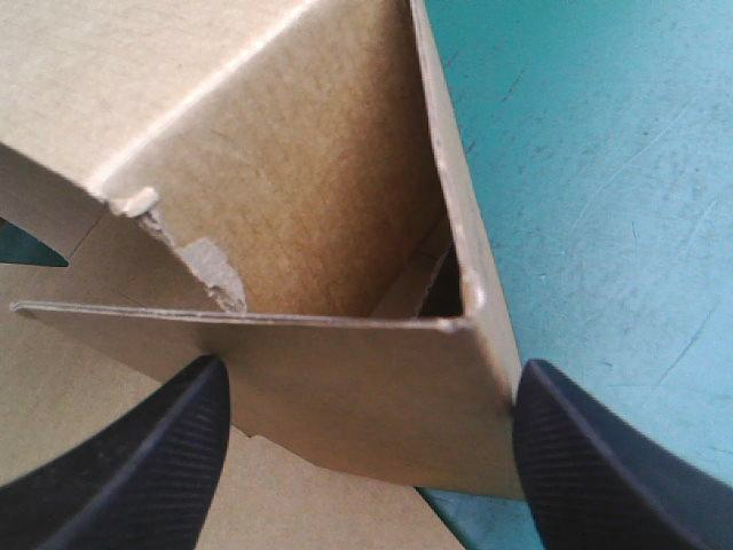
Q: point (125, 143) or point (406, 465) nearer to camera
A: The nearer one is point (125, 143).
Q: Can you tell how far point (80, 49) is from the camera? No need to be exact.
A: 0.13 m or so.
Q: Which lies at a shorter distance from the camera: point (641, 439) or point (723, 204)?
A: That would be point (641, 439).
